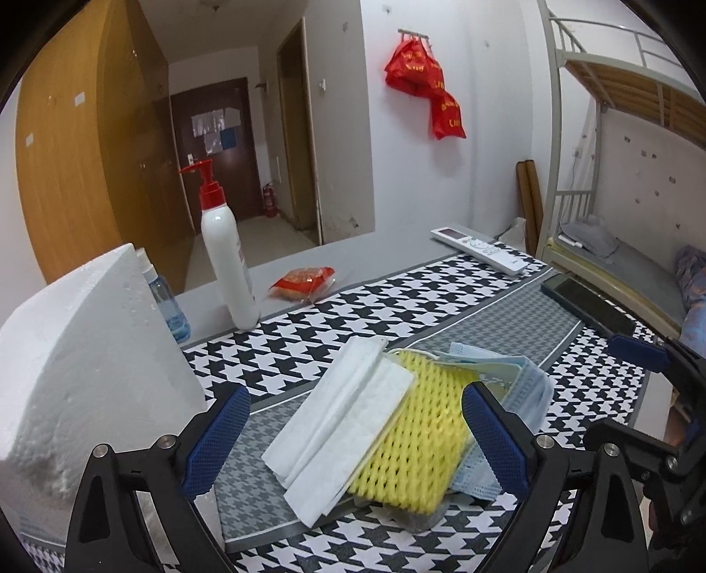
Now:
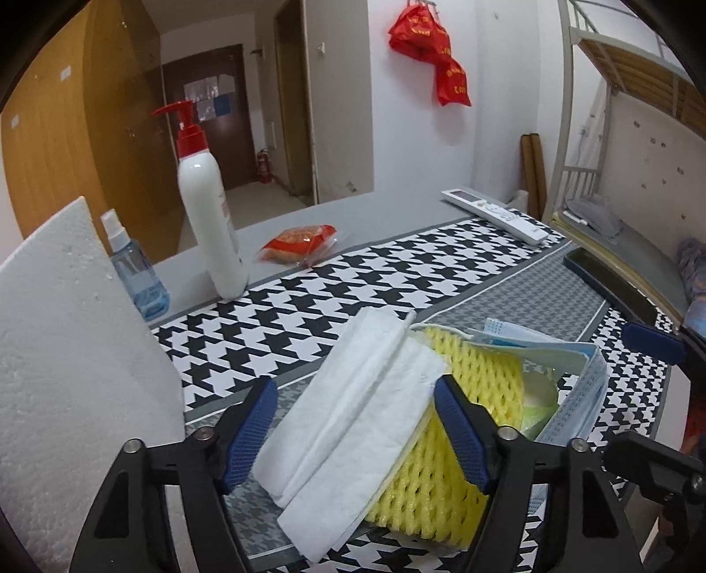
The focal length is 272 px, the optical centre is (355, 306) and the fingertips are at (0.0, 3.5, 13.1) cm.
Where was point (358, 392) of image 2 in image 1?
[346, 398]
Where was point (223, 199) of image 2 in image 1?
[239, 247]
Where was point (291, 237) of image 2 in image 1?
[296, 277]
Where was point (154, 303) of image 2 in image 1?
[177, 330]
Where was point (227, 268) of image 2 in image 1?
[242, 304]
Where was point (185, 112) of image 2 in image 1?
[206, 170]
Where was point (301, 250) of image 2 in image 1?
[305, 289]
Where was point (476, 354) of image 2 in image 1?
[440, 371]
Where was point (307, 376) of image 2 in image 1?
[309, 391]
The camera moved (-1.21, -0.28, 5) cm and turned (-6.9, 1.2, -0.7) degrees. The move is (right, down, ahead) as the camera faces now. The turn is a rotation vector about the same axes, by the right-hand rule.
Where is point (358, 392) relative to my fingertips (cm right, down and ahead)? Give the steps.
Same point in image 1: (346, 398)
Lens distortion: small
Corrected for the turn = (346, 398) rotated by (6.9, -1.2, 0.7) degrees = (340, 363)
Disparity in y = 363 - 392 = -29 px
Pixels from centre = 363 - 306 = 57 px
Depth = (focal length * move down - pixels from centre * move ahead) / disparity = (272 * (-0.28) - 57 * 5) / (-29) = (-76.16 - 285) / (-29) = -361.16 / (-29) = 12.5 cm
Right of the camera ~ 0.2 cm
Down from the camera ~ 4.1 cm
Offset = (right, down, depth) - fingertips = (0.2, 4.1, 12.5) - (0.0, 3.5, 13.1) = (0.2, 0.6, -0.6) cm
Is that point where the fingertips would close? yes
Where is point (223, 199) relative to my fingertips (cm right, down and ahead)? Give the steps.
Same point in image 1: (239, 247)
Lens distortion: too large to triangulate
Estimated depth ~ 20.6 cm
Right of the camera ~ -11.6 cm
Down from the camera ~ -9.4 cm
Offset = (right, down, depth) - fingertips = (-11.6, -9.4, 20.6) - (0.0, 3.5, 13.1) = (-11.6, -12.9, 7.5) cm
Is that point where the fingertips would close? no
